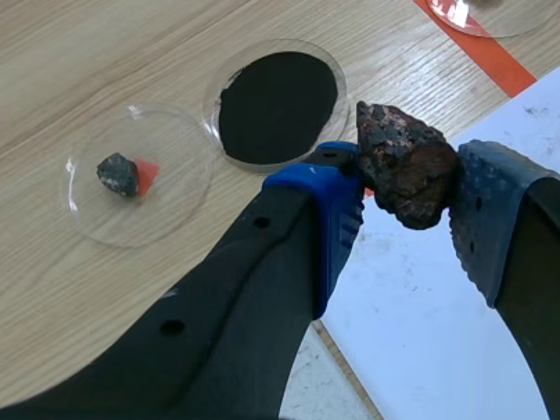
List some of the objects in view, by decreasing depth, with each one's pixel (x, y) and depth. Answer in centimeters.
1. black powder: [276, 108]; 33.4 cm
2. clear petri dish: [182, 153]; 33.3 cm
3. dark gray rock: [118, 173]; 31.0 cm

